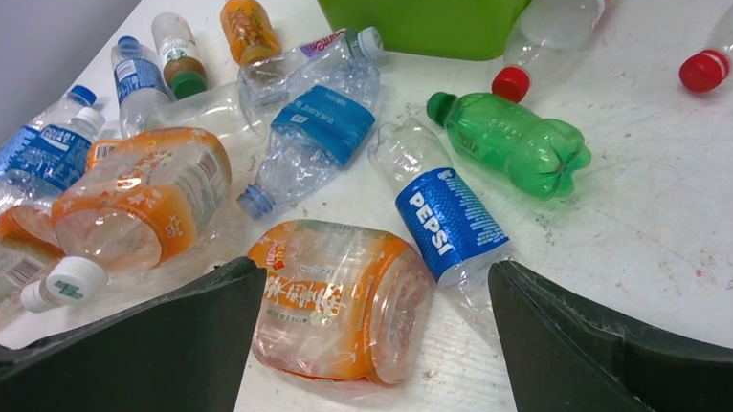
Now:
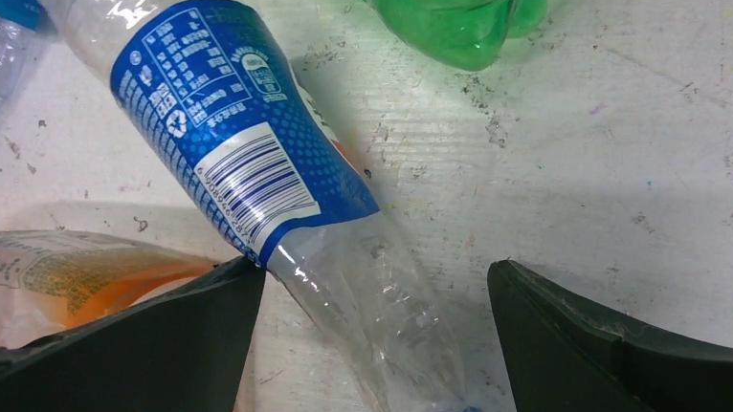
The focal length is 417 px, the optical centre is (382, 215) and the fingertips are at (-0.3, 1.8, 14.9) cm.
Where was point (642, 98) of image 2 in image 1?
[619, 234]
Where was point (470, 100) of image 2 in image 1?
[539, 224]
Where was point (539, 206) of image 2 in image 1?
[569, 273]
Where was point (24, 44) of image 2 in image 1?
[334, 170]
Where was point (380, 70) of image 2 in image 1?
[498, 206]
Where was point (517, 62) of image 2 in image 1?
[561, 212]
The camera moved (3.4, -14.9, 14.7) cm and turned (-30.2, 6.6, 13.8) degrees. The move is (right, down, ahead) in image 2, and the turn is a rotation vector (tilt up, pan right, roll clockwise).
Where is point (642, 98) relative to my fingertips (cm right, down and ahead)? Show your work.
Same point in image 1: (619, 234)
Lens distortion: small
Corrected for the turn = (619, 234) rotated by (30.2, -6.6, -13.8) degrees = (560, -56)
Disparity in y = -56 - 98 = -154 px
Pixels from centre = -56 - 215 = -271 px
Depth = (focal length * move down - pixels from centre * move ahead) / disparity = (417 * (-14.9) - (-271) * 14.7) / (-154) = (-6213.3 - (-3983.7)) / (-154) = -2229.6 / (-154) = 14.5 cm
Right of the camera ~ 9.2 cm
Down from the camera ~ -4.1 cm
Offset = (right, down, depth) - fingertips = (9.2, -4.1, 14.5) - (-0.3, 1.8, 14.9) = (9.5, -5.9, -0.4) cm
Between the fingers? no
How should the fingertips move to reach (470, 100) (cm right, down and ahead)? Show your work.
Same point in image 1: (539, 224)
Lens distortion: small
Corrected for the turn = (539, 224) rotated by (30.2, -6.6, -13.8) degrees = (475, -49)
Disparity in y = -49 - 100 = -149 px
Pixels from centre = -49 - 215 = -264 px
Depth = (focal length * move down - pixels from centre * move ahead) / disparity = (417 * (-14.9) - (-264) * 14.7) / (-149) = (-6213.3 - (-3880.8)) / (-149) = -2332.5 / (-149) = 15.7 cm
Right of the camera = (x - centre x) * depth / focal length = (470 - 382) * 15.7 / 417 = 3.3 cm
Down from the camera = (y - centre y) * depth / focal length = (100 - 215) * 15.7 / 417 = -4.3 cm
Offset = (right, down, depth) - fingertips = (3.3, -4.3, 15.7) - (-0.3, 1.8, 14.9) = (3.6, -6.1, 0.8) cm
Between the fingers? no
